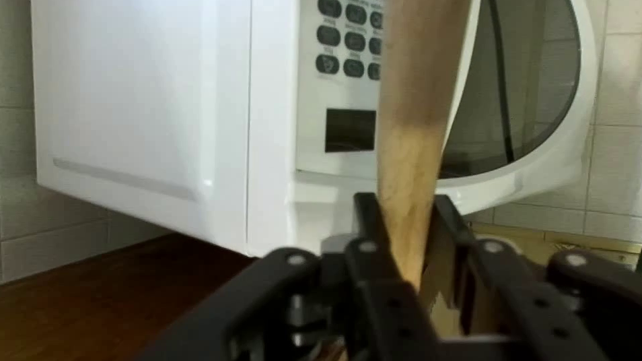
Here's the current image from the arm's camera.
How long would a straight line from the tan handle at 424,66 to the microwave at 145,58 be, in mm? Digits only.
186
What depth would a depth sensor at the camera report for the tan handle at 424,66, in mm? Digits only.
132
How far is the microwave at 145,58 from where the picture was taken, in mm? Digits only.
267
